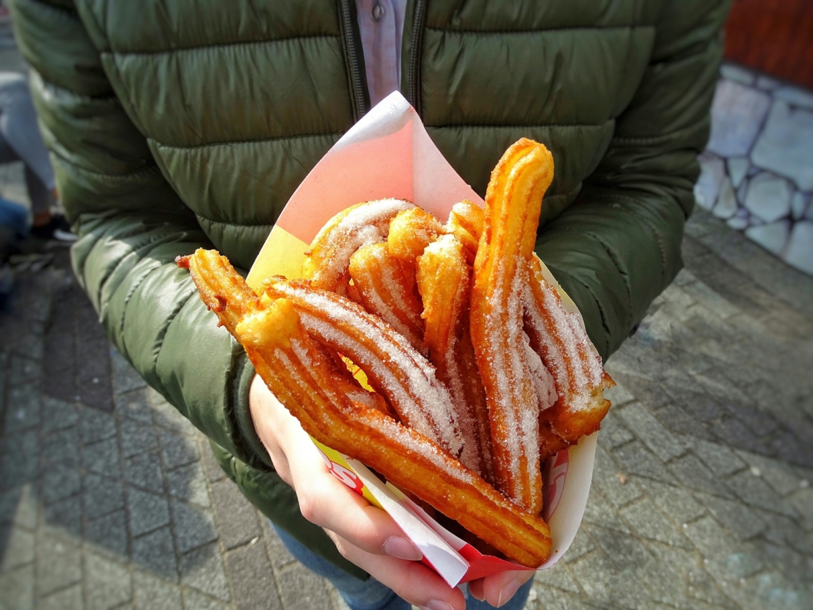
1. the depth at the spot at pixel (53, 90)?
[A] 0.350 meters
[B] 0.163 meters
[A] 0.350 meters
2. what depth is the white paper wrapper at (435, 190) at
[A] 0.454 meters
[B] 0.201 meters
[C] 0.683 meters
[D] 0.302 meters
[D] 0.302 meters
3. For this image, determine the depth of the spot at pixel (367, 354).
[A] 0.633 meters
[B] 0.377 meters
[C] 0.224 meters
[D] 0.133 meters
[C] 0.224 meters
